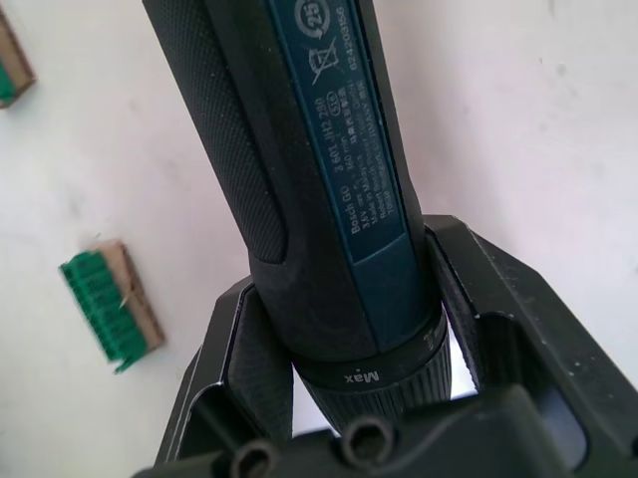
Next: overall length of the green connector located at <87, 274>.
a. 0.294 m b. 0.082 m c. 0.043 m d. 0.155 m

c.

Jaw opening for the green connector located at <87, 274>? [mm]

13 mm.

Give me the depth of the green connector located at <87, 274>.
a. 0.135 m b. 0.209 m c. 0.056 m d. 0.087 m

a.

